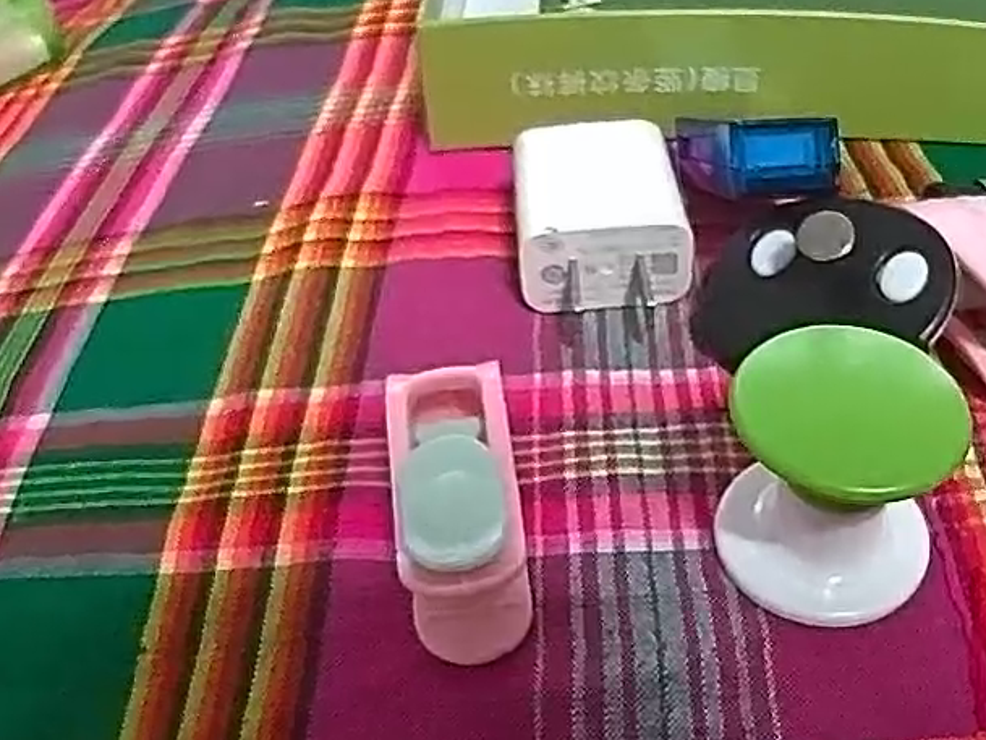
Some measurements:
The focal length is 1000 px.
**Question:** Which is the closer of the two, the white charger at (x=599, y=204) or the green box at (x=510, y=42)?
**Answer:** That would be the white charger.

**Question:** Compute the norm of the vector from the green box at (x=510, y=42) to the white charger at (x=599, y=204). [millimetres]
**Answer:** Around 62 millimetres.

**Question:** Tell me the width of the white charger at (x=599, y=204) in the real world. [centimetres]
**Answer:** Around 3.1 centimetres across.

